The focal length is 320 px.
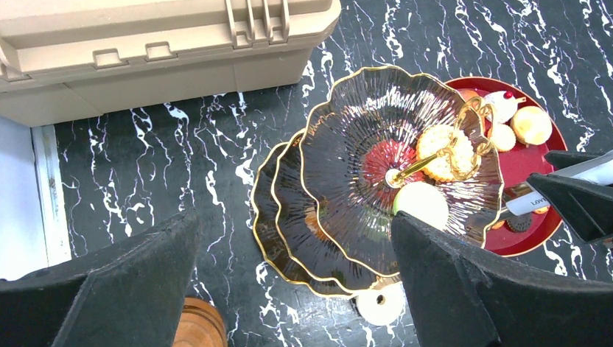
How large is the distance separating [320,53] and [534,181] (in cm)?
37.1

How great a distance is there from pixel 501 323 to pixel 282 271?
389 millimetres

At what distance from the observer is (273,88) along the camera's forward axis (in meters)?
0.522

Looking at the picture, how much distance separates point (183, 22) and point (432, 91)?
0.797ft

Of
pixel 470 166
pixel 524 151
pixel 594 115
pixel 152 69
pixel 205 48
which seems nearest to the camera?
pixel 470 166

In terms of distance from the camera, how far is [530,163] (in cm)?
55.9

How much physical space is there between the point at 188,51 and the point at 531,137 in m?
0.547

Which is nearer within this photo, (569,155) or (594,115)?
(569,155)

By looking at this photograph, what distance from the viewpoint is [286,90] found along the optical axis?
20.65 inches

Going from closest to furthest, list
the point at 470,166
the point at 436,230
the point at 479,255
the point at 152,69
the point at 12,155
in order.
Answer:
the point at 479,255, the point at 436,230, the point at 470,166, the point at 152,69, the point at 12,155

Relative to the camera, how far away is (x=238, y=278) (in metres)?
0.456

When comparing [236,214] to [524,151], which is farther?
[524,151]

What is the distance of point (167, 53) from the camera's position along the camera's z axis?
319 millimetres

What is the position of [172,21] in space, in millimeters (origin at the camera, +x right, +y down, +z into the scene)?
(-130, -147, 304)

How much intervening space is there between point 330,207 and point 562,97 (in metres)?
0.619

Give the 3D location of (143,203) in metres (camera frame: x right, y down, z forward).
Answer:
(-0.238, 0.044, 0.457)

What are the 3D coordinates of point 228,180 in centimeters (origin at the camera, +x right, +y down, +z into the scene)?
(-11.9, 1.0, 48.1)

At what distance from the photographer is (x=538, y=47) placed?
0.618 meters

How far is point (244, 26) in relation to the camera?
32.3 cm

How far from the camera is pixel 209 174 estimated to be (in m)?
0.479

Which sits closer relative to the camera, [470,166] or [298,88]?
[470,166]

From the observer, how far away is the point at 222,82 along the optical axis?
450mm

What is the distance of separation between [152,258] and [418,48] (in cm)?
59.5
